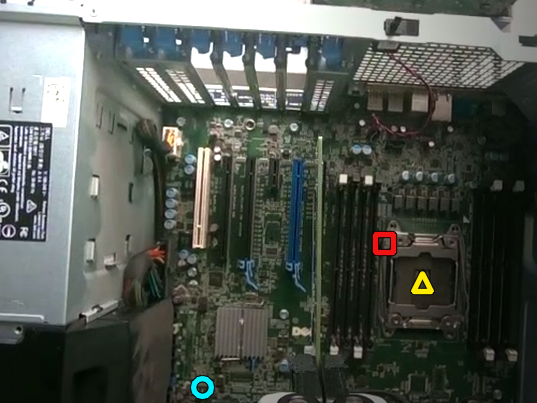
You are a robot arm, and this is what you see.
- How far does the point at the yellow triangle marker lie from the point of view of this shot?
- About 36.6 cm from the camera.
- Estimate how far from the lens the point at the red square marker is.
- Somewhere near 36.7 cm.
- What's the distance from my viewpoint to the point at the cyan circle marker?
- The point at the cyan circle marker sits about 37.0 cm away.
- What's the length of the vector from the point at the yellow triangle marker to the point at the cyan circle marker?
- Approximately 21.5 cm.
